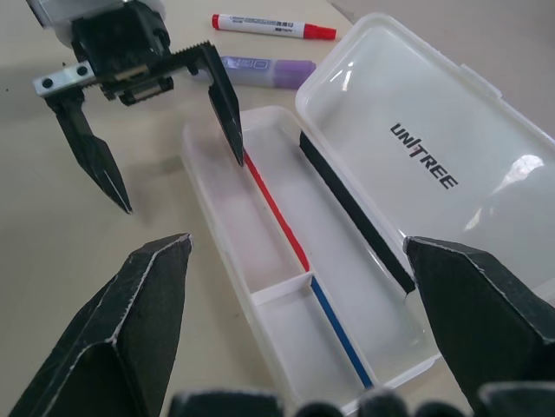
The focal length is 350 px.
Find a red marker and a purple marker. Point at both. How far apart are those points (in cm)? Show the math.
Red marker: pixel (224, 22), depth ≈ 34.6 cm
Purple marker: pixel (249, 71), depth ≈ 29.2 cm
Gap across the image ≈ 7.8 cm
Depth gap = 34.6 - 29.2 = 5.4 cm
Straight-line distance = √(gap across the image² + depth gap²) = √(7.8² + 5.4²) = 9.5 cm
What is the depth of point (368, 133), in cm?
22.1
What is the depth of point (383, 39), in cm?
21.5
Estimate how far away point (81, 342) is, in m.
0.057
